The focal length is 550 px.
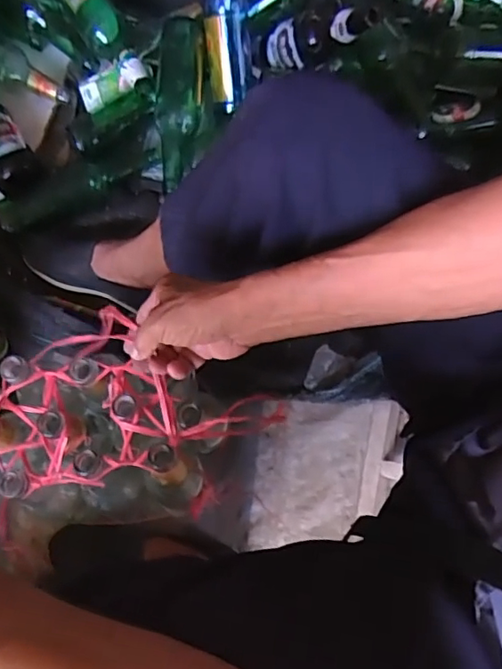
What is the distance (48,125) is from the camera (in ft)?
2.860

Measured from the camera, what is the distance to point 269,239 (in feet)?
1.487

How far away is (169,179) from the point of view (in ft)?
2.851

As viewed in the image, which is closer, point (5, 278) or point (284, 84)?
point (284, 84)

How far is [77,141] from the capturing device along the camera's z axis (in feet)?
2.730

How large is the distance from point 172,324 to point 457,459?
0.806 feet

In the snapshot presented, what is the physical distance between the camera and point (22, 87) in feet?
2.767

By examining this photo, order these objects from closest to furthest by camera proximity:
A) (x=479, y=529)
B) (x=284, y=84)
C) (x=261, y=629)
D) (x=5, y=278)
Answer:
(x=261, y=629), (x=479, y=529), (x=284, y=84), (x=5, y=278)

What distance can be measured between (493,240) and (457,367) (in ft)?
0.414

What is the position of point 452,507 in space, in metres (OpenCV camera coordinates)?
(0.143, 0.124, 0.388)

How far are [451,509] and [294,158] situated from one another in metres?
0.270

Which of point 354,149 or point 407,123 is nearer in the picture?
point 354,149

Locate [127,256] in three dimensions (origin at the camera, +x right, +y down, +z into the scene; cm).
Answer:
(-16.4, -10.1, 72.6)

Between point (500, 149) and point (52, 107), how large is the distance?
68.7cm

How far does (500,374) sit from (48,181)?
68.0 cm

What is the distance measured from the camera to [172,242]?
0.615m

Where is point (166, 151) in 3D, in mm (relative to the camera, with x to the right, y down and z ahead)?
(-129, -273, 846)

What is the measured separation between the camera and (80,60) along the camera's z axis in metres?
0.840

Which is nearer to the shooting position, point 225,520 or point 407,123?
point 225,520

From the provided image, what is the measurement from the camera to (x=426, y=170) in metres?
0.404

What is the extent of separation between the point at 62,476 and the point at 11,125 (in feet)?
1.812

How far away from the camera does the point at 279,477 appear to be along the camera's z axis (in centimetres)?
74.8

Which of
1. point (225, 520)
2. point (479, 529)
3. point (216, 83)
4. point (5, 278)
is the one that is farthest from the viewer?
point (216, 83)
